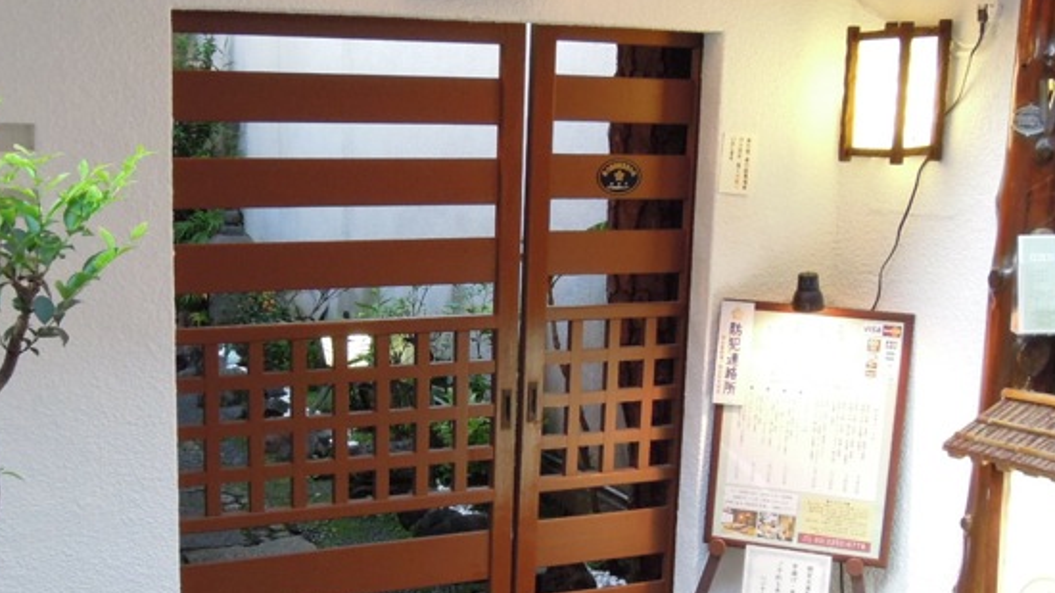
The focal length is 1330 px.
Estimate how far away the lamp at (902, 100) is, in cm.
311.6
